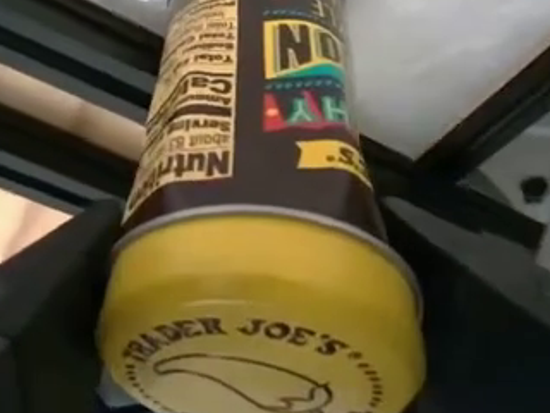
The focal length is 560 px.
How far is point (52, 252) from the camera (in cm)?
8.1
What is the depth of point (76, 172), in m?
0.198
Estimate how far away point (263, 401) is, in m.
0.082
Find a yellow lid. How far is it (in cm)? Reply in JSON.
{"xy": [260, 327], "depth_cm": 7.1}
